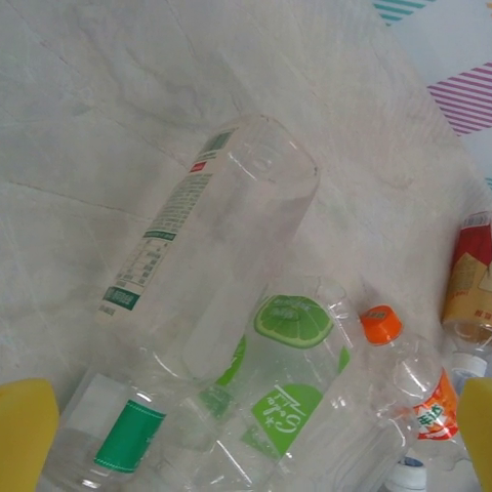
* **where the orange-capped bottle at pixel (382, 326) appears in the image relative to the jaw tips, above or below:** Above.
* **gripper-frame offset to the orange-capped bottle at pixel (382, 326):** 10.2 cm right; 12.3 cm down; 18.9 cm forward.
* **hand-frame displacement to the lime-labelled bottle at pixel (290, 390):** 1.9 cm right; 8.7 cm down; 8.8 cm forward.
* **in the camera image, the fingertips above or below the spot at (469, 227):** Below.
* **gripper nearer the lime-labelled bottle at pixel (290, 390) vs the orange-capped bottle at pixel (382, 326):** The lime-labelled bottle.
